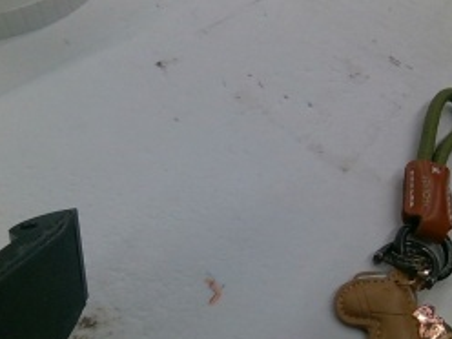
- Determine whether the brown leather tag at pixel [427, 199] is narrower than 5 cm. (Y/N)
- Y
- How far off is the brown leather tag at pixel [427, 199] from whoever took this picture?
- The depth is 17.8 cm.
